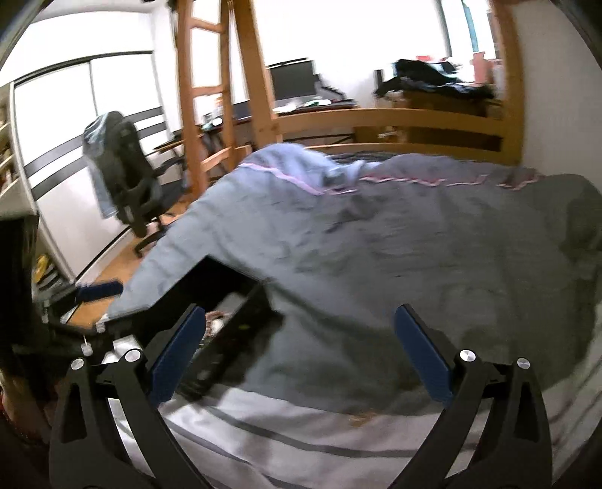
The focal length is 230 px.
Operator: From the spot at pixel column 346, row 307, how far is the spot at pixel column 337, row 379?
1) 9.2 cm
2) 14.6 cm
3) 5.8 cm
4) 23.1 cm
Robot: 1
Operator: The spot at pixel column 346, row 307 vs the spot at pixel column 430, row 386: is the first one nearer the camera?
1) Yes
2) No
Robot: 2
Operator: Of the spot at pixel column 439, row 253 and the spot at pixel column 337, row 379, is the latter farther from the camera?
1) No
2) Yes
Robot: 1
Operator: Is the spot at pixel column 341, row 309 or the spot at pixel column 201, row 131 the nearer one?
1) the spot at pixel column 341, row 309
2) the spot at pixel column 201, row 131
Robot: 1
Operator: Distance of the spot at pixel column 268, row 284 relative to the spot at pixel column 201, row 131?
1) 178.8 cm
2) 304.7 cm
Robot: 1
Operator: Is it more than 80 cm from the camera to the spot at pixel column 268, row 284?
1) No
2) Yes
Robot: 1
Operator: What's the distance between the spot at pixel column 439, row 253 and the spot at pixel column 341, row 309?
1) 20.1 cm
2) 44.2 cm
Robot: 1
